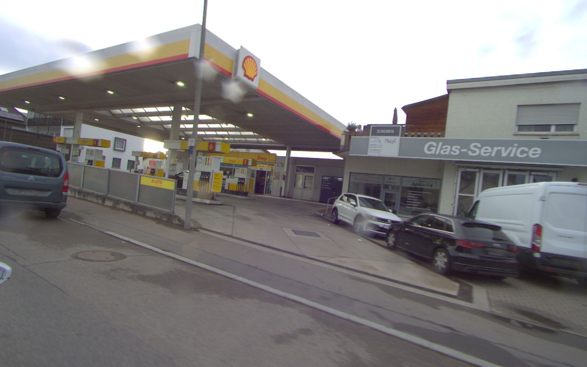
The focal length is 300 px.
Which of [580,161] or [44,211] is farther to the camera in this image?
[580,161]

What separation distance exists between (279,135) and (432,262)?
16160 mm

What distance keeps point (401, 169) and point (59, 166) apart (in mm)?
14496

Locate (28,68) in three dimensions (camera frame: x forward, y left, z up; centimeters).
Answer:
(1655, 1460, 647)

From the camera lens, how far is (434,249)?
26.1 feet

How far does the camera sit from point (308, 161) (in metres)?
26.0

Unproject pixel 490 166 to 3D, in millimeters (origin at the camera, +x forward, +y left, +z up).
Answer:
(13137, -8513, 1074)

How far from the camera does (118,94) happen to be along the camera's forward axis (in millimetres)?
16034

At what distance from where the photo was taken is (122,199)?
10.9 m

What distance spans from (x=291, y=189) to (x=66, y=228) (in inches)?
795

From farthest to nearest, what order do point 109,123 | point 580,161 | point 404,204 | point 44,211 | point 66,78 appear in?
point 109,123 > point 404,204 > point 66,78 > point 580,161 > point 44,211

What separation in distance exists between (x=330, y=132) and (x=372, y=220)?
26.2ft

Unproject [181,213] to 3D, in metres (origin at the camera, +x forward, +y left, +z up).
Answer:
(10.64, 3.99, -0.74)

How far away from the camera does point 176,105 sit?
53.2 ft

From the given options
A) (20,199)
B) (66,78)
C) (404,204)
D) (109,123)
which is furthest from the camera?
(109,123)

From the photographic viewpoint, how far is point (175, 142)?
15.9 metres

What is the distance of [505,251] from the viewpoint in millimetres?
6920

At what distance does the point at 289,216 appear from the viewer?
14922 millimetres

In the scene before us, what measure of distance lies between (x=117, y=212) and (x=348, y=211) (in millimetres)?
9148

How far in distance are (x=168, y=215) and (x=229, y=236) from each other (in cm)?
229

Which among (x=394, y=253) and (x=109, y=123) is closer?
(x=394, y=253)

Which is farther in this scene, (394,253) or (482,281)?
(394,253)

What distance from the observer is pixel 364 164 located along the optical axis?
17247 millimetres
